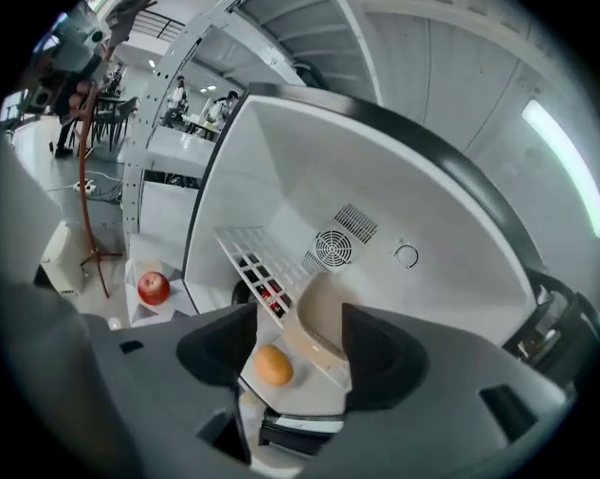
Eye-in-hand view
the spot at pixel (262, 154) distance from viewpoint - 222 millimetres.
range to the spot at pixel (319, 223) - 325 millimetres.
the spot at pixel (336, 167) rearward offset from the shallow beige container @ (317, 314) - 106 millimetres.
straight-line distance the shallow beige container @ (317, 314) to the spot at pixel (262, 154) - 274 millimetres.
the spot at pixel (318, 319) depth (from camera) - 189 millimetres.
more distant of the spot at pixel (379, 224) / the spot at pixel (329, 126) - The spot at pixel (379, 224).
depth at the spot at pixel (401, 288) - 239 millimetres.
